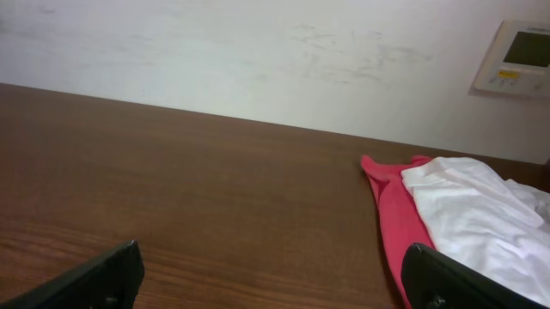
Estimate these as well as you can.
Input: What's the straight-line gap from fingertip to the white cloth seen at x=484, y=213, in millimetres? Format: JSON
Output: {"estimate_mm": 414}
